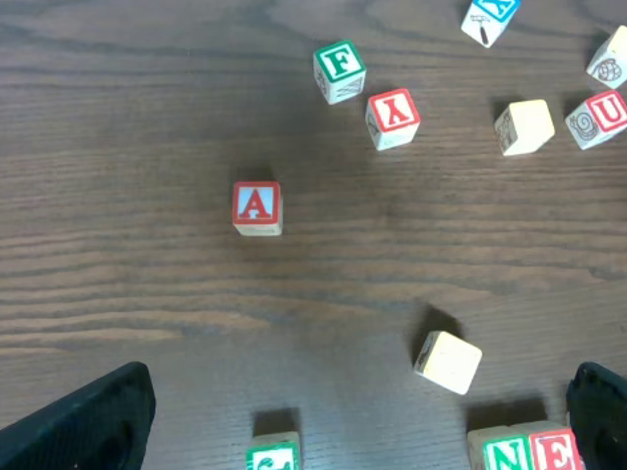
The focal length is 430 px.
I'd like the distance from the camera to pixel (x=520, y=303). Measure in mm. 302 mm
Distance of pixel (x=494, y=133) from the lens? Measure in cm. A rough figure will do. 33 cm
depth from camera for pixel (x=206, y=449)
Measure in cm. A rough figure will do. 28 cm
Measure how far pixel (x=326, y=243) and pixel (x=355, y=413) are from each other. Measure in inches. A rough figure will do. 5 in
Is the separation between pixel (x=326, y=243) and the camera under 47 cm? yes
